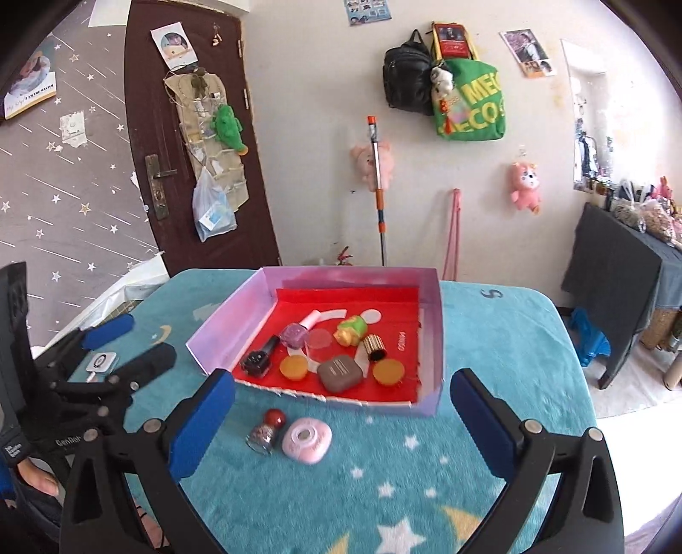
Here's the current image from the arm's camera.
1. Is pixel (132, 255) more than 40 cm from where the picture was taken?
yes
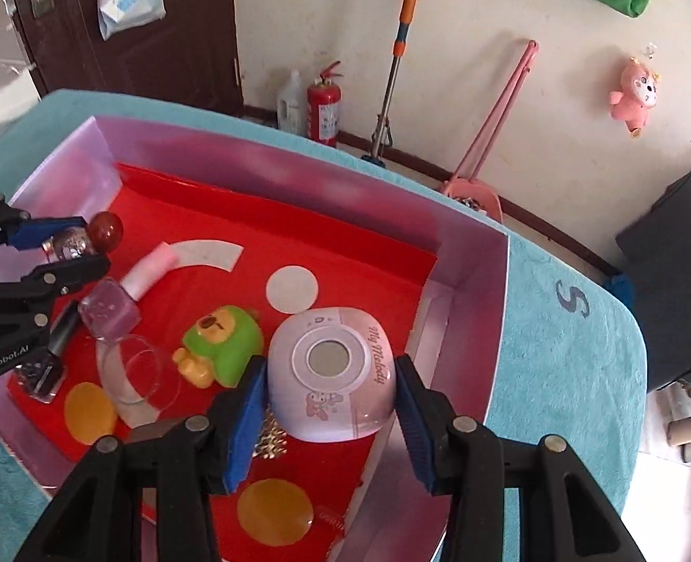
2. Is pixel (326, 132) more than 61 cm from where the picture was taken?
yes
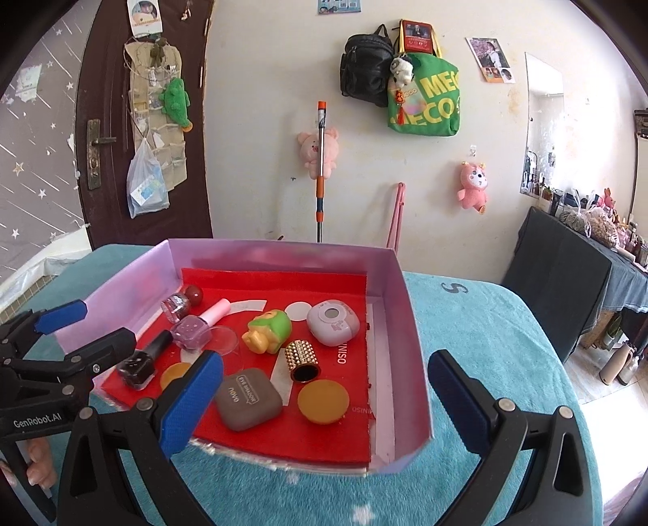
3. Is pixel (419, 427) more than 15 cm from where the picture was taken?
no
